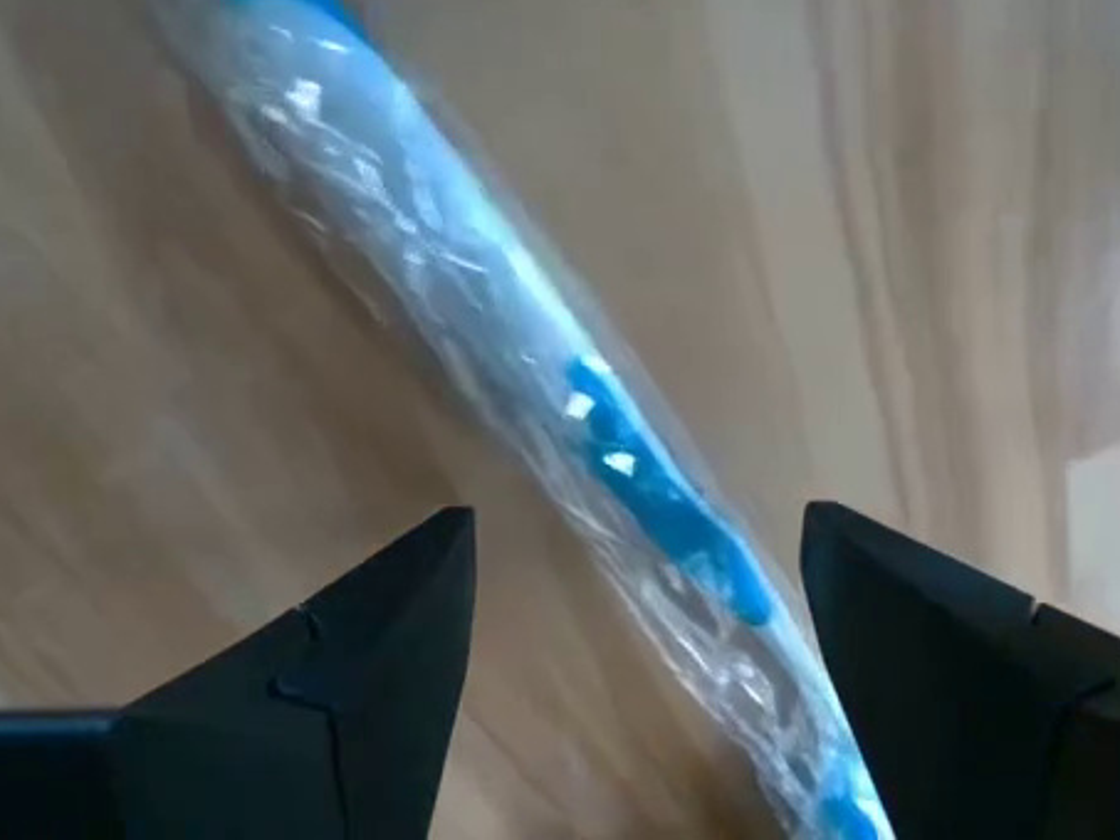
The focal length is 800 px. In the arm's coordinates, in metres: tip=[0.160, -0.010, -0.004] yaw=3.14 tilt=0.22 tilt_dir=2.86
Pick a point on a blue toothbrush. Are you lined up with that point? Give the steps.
Blue toothbrush: pixel (656, 490)
Where the gripper would land: (639, 499)
Error right in the picture ≈ 0.002 m
Error up in the picture ≈ 0.002 m
Picture right, in the arm's axes = (cos(yaw), sin(yaw)) = (cos(3.14), sin(3.14)) = (-1.000, 0.002)
Picture up, in the arm's axes = (-sin(yaw), cos(yaw)) = (-0.002, -1.000)
Move = error right × picture right + error up × picture up = 0.002 × (-1.000, 0.002) + 0.002 × (-0.002, -1.000) = (-0.002, -0.002) m
Goal = tip + move = (0.160, -0.010) + (-0.002, -0.002) = (0.158, -0.012) m
Distance to move = √((-0.002)² + (-0.002)²) = 0.003 m
Lined up (within 0.02 m)? 0.003 < 0.02, so yes
